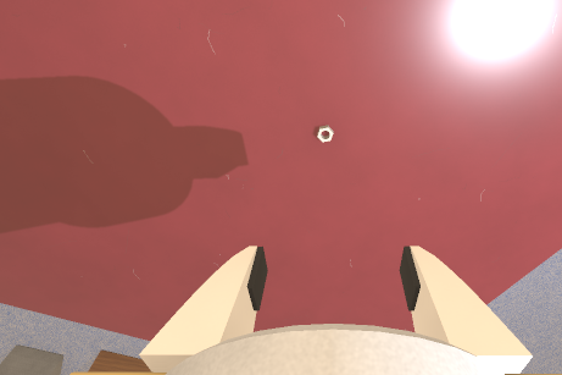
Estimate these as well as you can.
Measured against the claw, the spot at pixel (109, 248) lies left.
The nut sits 12 cm from the gripper's fingertips.
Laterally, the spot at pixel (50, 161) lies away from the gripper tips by 20 cm left.
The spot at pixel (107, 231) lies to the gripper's left.
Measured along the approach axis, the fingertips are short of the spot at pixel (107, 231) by 11 cm.
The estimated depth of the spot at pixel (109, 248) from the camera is 27 cm.
